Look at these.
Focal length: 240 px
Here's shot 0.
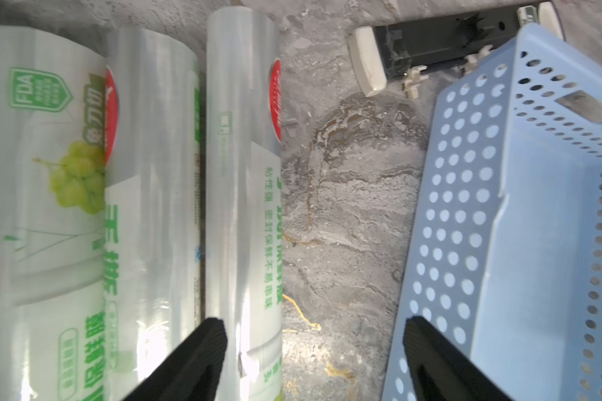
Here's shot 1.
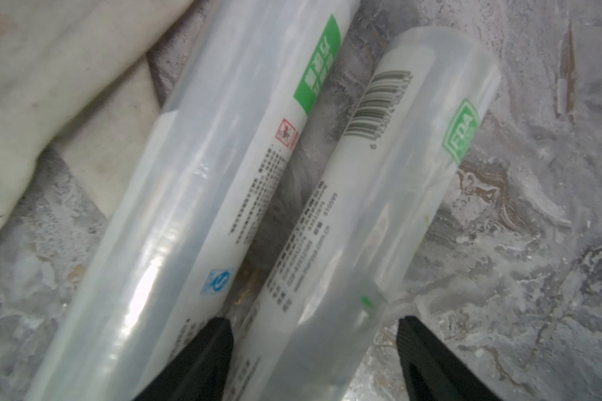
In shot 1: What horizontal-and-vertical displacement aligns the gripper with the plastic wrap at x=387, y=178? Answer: right 24 mm, up 56 mm
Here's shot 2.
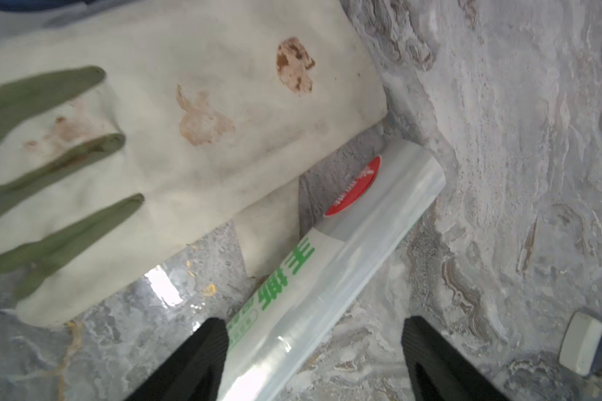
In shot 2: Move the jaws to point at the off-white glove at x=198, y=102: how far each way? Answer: left 76 mm, up 67 mm
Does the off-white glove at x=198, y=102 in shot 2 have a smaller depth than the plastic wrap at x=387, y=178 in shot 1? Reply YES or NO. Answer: NO
